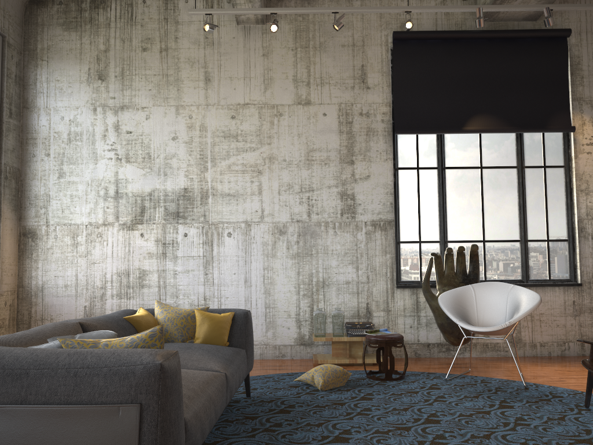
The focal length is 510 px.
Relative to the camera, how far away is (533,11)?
697 centimetres

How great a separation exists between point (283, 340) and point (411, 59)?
4.27 m

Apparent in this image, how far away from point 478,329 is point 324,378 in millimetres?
1637

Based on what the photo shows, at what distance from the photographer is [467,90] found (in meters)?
7.16

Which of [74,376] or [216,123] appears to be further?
[216,123]

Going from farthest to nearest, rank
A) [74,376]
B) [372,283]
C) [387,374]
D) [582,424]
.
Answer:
1. [372,283]
2. [387,374]
3. [582,424]
4. [74,376]

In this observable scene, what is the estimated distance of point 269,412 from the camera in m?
4.26

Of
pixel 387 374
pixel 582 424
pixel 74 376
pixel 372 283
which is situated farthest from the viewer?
pixel 372 283

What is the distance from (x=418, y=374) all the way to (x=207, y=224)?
3.38m

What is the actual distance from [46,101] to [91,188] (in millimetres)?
1401

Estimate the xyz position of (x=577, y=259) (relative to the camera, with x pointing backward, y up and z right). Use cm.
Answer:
(-706, -28, 386)

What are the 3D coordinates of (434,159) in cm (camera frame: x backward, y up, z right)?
(-722, 113, 194)

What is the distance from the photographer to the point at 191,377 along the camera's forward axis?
10.0 ft

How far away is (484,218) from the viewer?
7.16m

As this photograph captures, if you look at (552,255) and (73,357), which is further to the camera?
(552,255)

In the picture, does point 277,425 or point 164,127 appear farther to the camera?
point 164,127

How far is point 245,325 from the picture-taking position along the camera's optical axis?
179 inches

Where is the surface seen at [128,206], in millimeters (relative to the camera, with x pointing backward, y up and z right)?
(-7085, 448, -2322)

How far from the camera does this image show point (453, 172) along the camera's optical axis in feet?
23.7

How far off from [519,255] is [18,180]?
7008 millimetres

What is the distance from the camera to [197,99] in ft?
23.6

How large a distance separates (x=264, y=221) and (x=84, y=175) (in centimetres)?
259

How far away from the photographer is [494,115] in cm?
713
